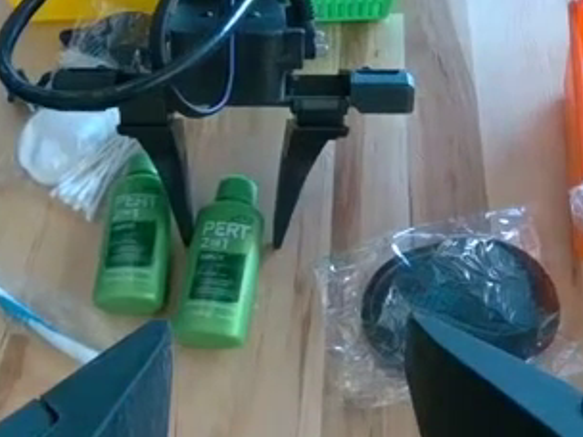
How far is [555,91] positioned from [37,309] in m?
0.341

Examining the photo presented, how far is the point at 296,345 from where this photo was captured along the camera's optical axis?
32.1 centimetres

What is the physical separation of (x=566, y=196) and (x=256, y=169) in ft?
0.586

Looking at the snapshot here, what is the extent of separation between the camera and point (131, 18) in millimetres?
438

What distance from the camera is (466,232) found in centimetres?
34.9

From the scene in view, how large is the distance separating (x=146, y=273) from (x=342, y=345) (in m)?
0.109

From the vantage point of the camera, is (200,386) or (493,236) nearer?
(200,386)

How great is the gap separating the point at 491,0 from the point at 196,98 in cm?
28.7

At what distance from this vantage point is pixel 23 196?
15.14 inches

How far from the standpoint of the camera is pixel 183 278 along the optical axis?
0.324 metres

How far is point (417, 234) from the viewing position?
0.351 m

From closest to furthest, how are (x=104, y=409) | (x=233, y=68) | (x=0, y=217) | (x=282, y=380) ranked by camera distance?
(x=104, y=409) → (x=233, y=68) → (x=282, y=380) → (x=0, y=217)

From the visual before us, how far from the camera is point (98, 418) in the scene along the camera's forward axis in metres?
0.066

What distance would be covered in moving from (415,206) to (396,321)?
0.077 m

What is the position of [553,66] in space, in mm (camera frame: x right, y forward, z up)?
(167, 414, 98)

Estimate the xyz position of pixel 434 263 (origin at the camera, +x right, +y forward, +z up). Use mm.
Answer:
(75, 334, -24)

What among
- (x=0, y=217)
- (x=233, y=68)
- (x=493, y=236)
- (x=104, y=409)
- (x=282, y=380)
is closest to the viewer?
(x=104, y=409)

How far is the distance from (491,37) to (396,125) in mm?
101

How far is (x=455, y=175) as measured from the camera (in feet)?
1.222

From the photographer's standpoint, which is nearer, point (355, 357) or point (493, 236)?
point (355, 357)

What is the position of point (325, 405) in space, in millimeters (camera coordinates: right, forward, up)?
(16, 303, -92)

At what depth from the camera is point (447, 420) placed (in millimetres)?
90

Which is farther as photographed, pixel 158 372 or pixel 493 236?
pixel 493 236
